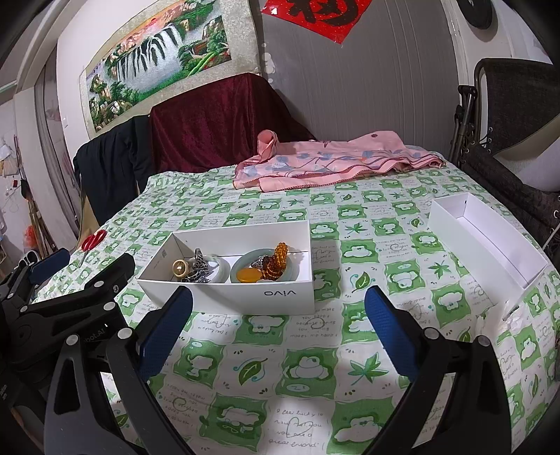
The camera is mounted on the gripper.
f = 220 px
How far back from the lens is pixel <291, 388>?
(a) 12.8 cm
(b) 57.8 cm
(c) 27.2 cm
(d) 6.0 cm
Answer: a
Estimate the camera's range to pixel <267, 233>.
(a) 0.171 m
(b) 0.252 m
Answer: b
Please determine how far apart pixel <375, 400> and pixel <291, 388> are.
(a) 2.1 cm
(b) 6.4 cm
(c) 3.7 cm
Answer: b
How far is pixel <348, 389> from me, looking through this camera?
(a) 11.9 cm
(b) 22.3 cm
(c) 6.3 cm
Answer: a
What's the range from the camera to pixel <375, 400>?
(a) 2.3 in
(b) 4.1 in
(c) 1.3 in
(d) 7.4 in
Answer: b
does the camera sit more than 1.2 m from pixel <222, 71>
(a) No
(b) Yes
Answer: a
